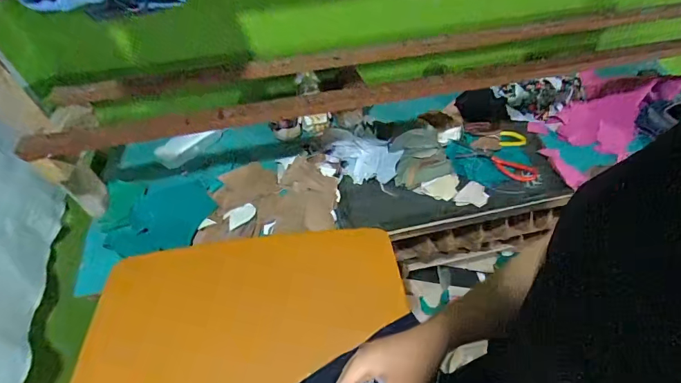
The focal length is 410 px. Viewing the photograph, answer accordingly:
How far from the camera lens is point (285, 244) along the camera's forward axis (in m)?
0.703

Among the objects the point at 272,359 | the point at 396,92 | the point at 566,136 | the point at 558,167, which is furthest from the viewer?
the point at 566,136

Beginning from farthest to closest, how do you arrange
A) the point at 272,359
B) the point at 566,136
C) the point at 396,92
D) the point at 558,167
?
1. the point at 566,136
2. the point at 558,167
3. the point at 396,92
4. the point at 272,359

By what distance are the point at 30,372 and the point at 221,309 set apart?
409 millimetres

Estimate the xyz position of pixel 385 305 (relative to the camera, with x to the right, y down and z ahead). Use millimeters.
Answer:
(73, 180, 643)

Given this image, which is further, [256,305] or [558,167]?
[558,167]

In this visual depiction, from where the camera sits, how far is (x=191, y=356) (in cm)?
60.6

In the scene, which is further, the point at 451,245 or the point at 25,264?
the point at 451,245

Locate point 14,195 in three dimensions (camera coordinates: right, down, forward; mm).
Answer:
(-576, 11, 831)

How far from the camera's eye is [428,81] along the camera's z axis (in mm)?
779

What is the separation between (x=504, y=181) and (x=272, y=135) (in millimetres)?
576

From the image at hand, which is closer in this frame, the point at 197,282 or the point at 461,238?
the point at 197,282

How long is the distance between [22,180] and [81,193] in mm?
90

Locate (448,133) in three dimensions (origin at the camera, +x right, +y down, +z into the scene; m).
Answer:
(0.261, -0.138, 0.967)

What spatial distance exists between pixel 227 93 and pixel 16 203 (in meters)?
0.488

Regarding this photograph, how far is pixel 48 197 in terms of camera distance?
0.892 meters

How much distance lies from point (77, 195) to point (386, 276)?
65.3cm

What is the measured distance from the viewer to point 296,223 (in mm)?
922

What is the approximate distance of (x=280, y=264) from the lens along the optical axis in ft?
2.188

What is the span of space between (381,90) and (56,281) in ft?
2.396

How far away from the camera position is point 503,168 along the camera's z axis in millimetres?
915

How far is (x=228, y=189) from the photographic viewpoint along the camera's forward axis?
97.9 cm

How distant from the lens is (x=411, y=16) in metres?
1.074
